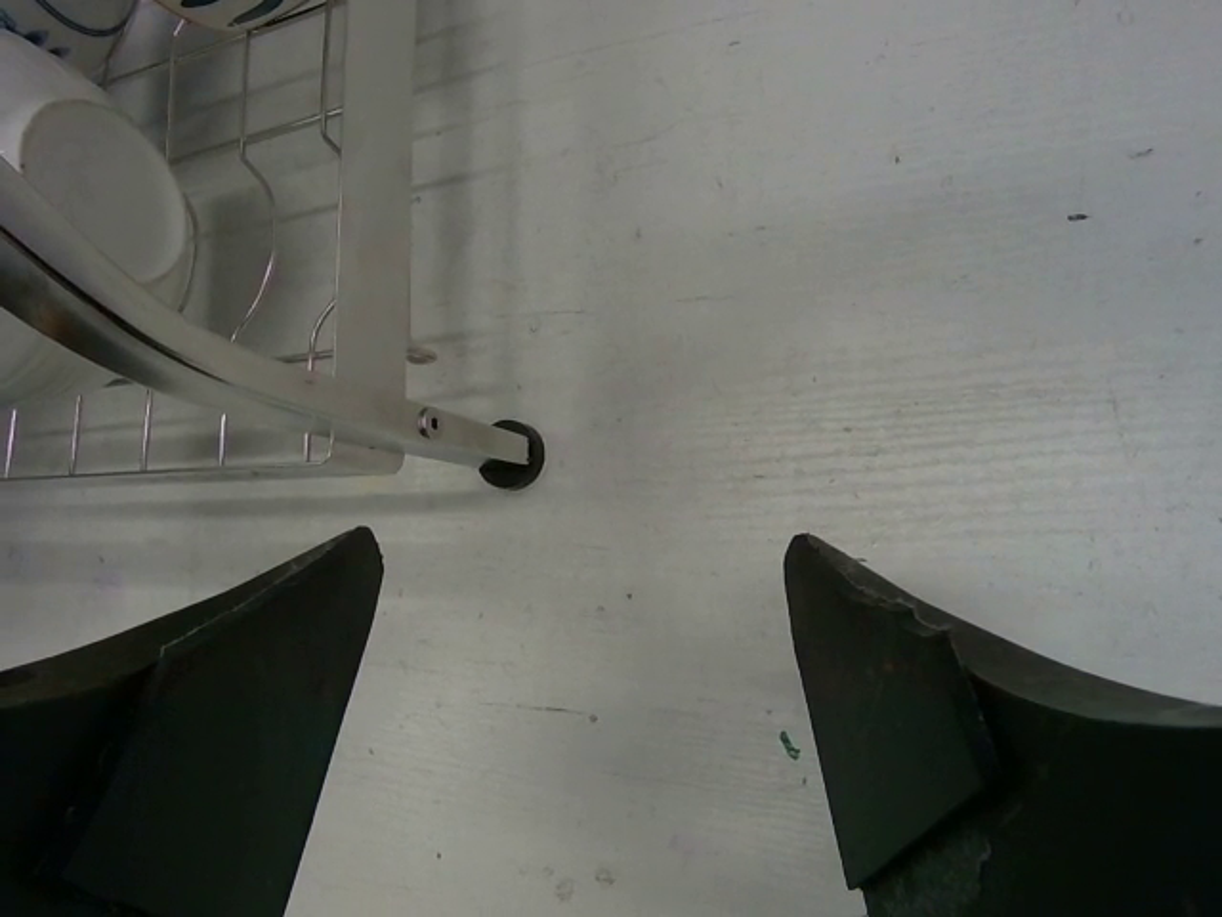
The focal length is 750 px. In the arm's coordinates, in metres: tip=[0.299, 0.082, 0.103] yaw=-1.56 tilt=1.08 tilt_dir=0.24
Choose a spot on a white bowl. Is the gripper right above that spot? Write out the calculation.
White bowl: pixel (86, 191)
Spot straight below the gripper: (704, 563)
Gap right in the image ≈ -0.154 m
Gap up in the image ≈ 0.105 m
Image right, in the arm's axes = (cos(yaw), sin(yaw)) = (cos(-1.56), sin(-1.56)) = (0.011, -1.000)
Image up, in the arm's axes = (-sin(yaw), cos(yaw)) = (1.000, 0.011)
Move = gap right × image right + gap up × image up = -0.154 × (0.011, -1.000) + 0.105 × (1.000, 0.011) = (0.103, 0.155) m
Goal = tip + move = (0.299, 0.082) + (0.103, 0.155) = (0.402, 0.237) m
Distance to move = √(0.103² + 0.155²) = 0.186 m
Lined up (within 0.02 m)? 0.186 ≥ 0.02, so no
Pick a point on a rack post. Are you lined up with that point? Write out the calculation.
Rack post: pixel (373, 230)
Spot straight below the gripper: (704, 563)
Gap right in the image ≈ -0.073 m
Gap up in the image ≈ 0.091 m
Image right, in the arm's axes = (cos(yaw), sin(yaw)) = (cos(-1.56), sin(-1.56)) = (0.011, -1.000)
Image up, in the arm's axes = (-sin(yaw), cos(yaw)) = (1.000, 0.011)
Move = gap right × image right + gap up × image up = -0.073 × (0.011, -1.000) + 0.091 × (1.000, 0.011) = (0.090, 0.074) m
Goal = tip + move = (0.299, 0.082) + (0.090, 0.074) = (0.389, 0.156) m
Distance to move = √(0.090² + 0.074²) = 0.117 m
Lined up (within 0.02 m)? 0.117 ≥ 0.02, so no
